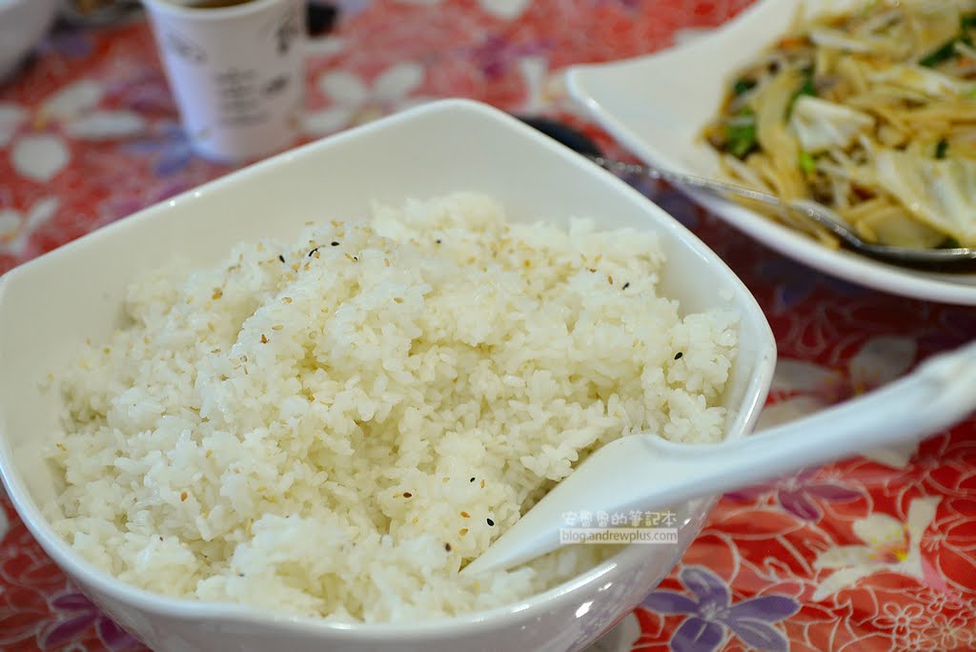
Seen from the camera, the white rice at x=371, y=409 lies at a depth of 0.34 metres.
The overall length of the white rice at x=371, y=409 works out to 0.18 metres.
